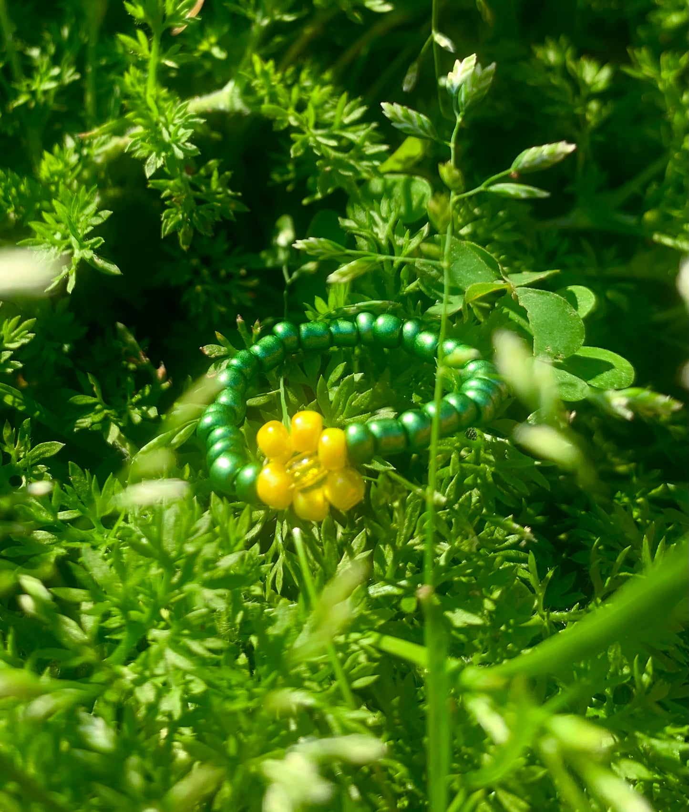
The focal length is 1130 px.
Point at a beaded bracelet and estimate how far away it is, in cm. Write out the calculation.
Pixel: (333, 451)
Edges: (209, 459), (493, 366)
Apparent size = sqrt((493 - 209)**2 + (459 - 366)**2) = 299 px
True size ~ 2.1 cm
Depth = focal length * true size / apparent size = 1130 * 2.1 / 299 = 7.9 cm
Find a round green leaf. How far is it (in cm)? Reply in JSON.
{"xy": [600, 368], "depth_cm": 8.6}
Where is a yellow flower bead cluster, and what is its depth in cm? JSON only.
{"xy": [307, 467], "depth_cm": 7.7}
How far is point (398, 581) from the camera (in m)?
0.07
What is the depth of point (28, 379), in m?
0.09
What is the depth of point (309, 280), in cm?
9.5
